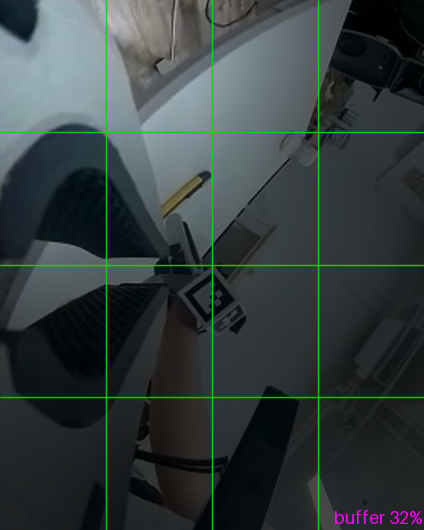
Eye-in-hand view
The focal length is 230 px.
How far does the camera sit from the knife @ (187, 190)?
Roughly 0.42 metres.
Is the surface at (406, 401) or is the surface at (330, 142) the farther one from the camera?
The surface at (330, 142).
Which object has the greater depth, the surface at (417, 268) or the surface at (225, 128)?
The surface at (417, 268).
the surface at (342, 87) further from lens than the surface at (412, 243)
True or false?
False.
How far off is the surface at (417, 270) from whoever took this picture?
Roughly 2.84 metres.
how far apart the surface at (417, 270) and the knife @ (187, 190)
Roughly 4.22 metres.
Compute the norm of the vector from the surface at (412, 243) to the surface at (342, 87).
Roughly 2.75 metres.
